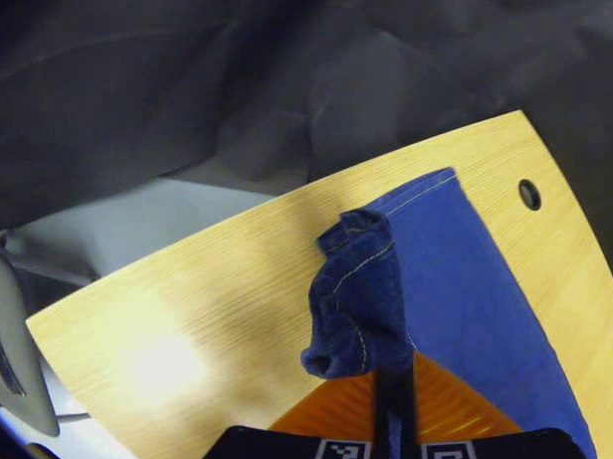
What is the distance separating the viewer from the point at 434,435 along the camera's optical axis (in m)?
0.07

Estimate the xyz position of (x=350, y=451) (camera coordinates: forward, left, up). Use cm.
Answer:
(6.3, -0.6, -6.5)

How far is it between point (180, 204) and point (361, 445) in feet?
3.77

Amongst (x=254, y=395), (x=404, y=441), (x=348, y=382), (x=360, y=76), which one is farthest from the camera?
(x=360, y=76)

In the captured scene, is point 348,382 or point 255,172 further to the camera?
point 255,172

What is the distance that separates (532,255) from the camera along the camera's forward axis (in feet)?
1.27

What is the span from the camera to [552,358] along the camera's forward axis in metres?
0.34

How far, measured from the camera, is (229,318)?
0.27 meters

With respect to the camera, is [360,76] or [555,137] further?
[360,76]

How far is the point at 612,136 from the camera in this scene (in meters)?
0.33

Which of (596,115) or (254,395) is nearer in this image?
(254,395)

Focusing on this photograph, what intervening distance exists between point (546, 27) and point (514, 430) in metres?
0.63

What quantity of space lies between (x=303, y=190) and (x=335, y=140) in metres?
0.55

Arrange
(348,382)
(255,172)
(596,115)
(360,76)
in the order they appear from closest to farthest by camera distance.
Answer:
1. (348,382)
2. (596,115)
3. (360,76)
4. (255,172)

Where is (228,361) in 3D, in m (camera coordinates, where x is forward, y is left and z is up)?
(0.261, 0.078, -0.131)

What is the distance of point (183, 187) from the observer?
1.12 metres

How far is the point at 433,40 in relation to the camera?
1.648 feet

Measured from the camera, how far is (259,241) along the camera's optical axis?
11.94 inches

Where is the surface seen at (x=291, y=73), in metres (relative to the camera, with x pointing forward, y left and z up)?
(0.681, 0.061, 0.417)

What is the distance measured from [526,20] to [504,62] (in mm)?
117

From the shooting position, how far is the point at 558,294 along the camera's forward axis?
38.0 cm

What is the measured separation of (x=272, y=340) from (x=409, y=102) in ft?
2.11

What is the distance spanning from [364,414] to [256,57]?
0.72 meters
